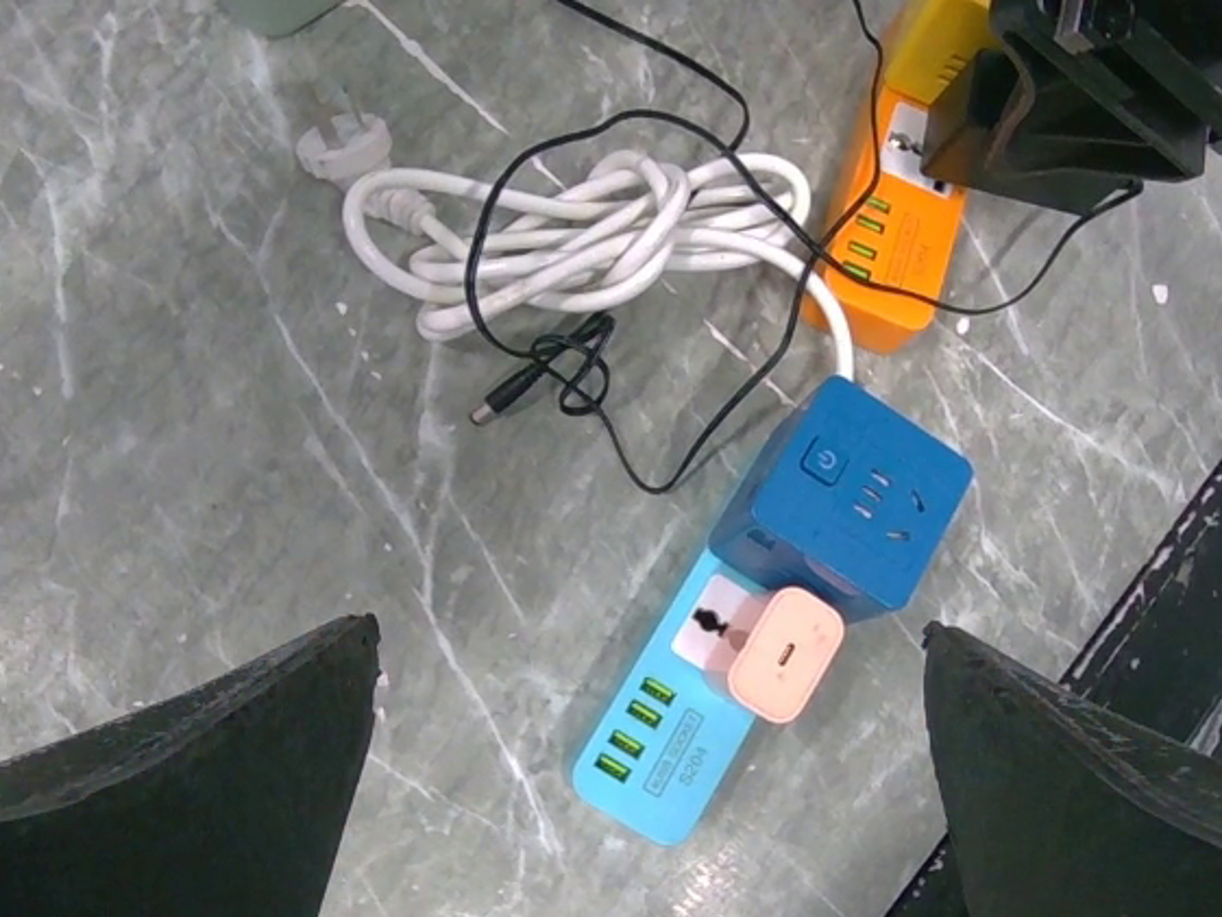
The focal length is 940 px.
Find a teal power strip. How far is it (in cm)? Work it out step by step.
Location: (658, 752)
Endpoints: (633, 668), (746, 734)
Size in pixels = sqrt((746 - 633)^2 + (734 - 668)^2) = 131 px
Real size: about 4.8 cm
Distance from the camera = focal length * real size / size in pixels = 940 * 4.8 / 131 = 34.4 cm
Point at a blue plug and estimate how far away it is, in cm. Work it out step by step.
Location: (839, 512)
Endpoints: (797, 585), (902, 417)
Size in pixels = sqrt((902 - 797)^2 + (585 - 417)^2) = 198 px
Real size: about 6.5 cm
Distance from the camera = focal length * real size / size in pixels = 940 * 6.5 / 198 = 30.9 cm
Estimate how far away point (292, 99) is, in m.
0.374
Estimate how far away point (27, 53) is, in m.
0.355
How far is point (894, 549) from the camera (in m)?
0.300
